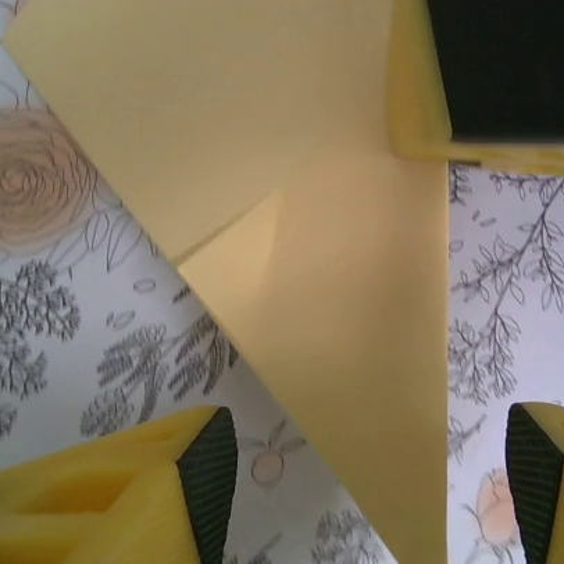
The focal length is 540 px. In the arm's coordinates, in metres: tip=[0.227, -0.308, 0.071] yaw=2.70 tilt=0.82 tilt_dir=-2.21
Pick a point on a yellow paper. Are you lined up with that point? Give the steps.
Yellow paper: pixel (206, 46)
Going straight down, the gripper lands at: (326, 429)
Error right in the picture: about -0.038 m
Error up in the picture: about 0.101 m
Picture right, in the arm's axes = (cos(yaw), sin(yaw)) = (cos(2.70), sin(2.70)) = (-0.904, 0.427)
Picture up, in the arm's axes = (-sin(yaw), cos(yaw)) = (-0.427, -0.904)
Move = error right * picture right + error up * picture up = -0.038 * (-0.904, 0.427) + 0.101 * (-0.427, -0.904) = (-0.009, -0.108) m
New position = tip + move = (0.227, -0.308) + (-0.009, -0.108) = (0.218, -0.416) m
Distance to move = sqrt((-0.009)^2 + (-0.108)^2) = 0.108 m
Lined up (within 0.02 m)? 0.108 >= 0.02, so no
